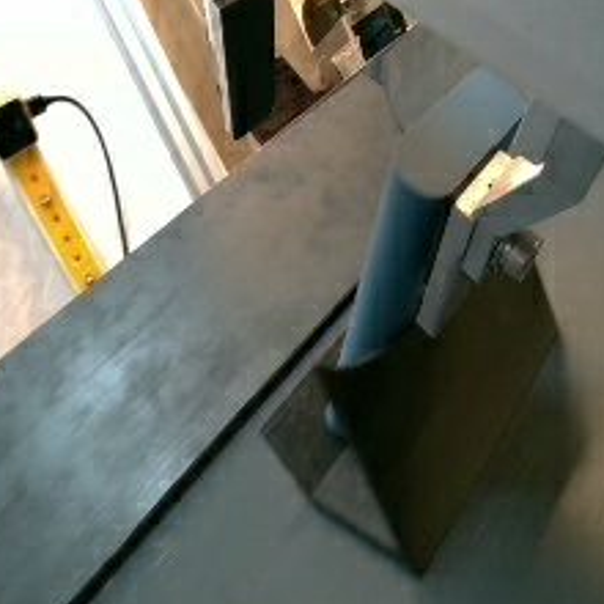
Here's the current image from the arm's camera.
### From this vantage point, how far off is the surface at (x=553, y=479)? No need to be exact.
~16 cm

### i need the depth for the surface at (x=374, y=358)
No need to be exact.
~16 cm

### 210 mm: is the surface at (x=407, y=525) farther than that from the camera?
no

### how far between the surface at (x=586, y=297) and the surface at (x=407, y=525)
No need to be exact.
~14 cm

